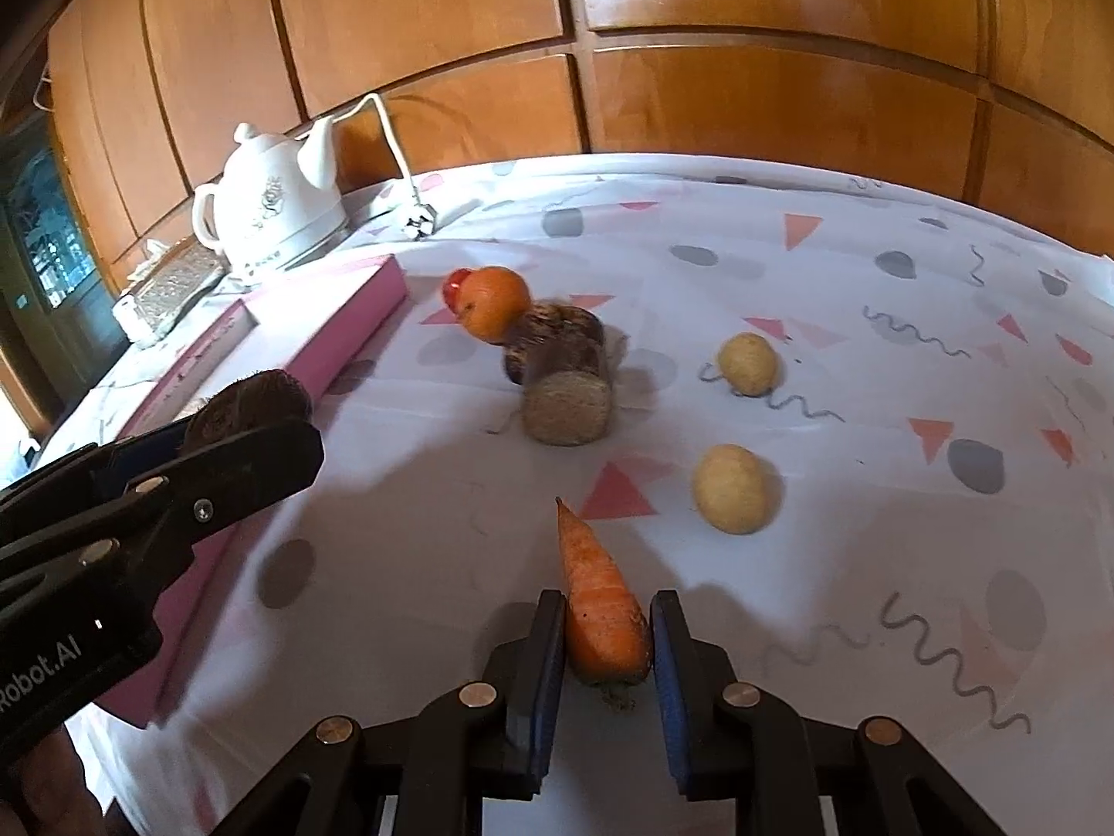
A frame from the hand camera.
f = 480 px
Does the width of the small tan round fruit at pixel column 731, row 490 exceed 1 cm? True or false?
True.
The white kettle is how far from the camera? Report lengths in cm.
34.4
Which one is less deep in the scene, the small tan round fruit at pixel column 731, row 490 or the dark rough fruit at pixel column 550, row 319?
small tan round fruit
What is the distance between the small tan round fruit at pixel column 731, row 490 and the dark rough fruit at pixel column 550, row 319, measured point to point? Report lengths in cm.
11.3
